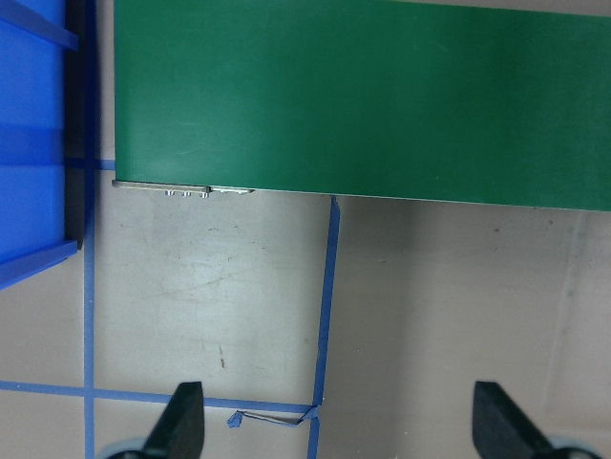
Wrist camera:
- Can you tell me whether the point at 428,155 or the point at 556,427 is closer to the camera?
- the point at 428,155
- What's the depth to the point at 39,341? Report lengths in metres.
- roughly 0.456 m
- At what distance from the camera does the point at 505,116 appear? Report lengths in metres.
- roughly 0.355 m
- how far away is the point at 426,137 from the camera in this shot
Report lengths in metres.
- roughly 0.355 m
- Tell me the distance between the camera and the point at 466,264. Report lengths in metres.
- roughly 0.444 m
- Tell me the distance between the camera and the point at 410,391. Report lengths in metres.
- roughly 0.466 m
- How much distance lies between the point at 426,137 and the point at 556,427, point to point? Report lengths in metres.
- roughly 0.354 m
